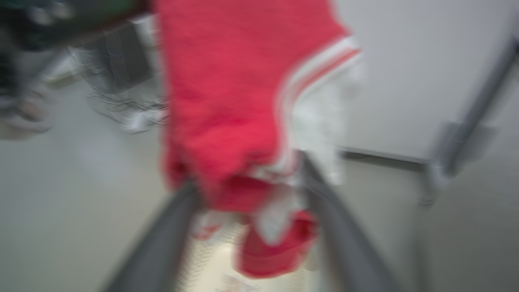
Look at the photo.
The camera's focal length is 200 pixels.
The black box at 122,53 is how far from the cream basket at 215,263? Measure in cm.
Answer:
191.7 centimeters
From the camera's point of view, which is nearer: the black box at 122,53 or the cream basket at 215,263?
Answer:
the cream basket
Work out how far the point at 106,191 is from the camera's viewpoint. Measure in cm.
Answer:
77.5 centimeters
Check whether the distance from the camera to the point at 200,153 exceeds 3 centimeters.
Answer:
yep
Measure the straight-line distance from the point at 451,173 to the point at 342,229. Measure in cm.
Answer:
81.5 centimeters
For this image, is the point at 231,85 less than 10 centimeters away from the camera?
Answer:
yep
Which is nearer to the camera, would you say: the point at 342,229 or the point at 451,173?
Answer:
the point at 342,229
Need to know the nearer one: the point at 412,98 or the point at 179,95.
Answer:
the point at 179,95
